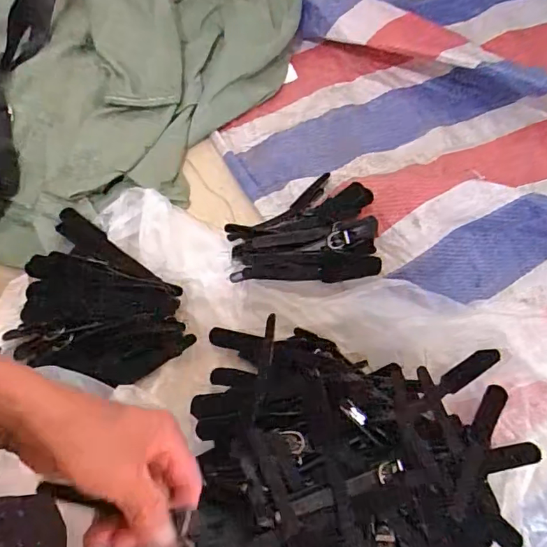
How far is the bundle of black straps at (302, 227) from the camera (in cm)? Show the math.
Edges: (224, 227), (378, 227)
Actual span ≈ 15.4 cm
Span in pixels = 378 - 224 = 154 px
Focal length ≈ 500 px
Depth = focal length * actual span / span in pixels = 500 * 15.4 / 154 = 50.0 cm
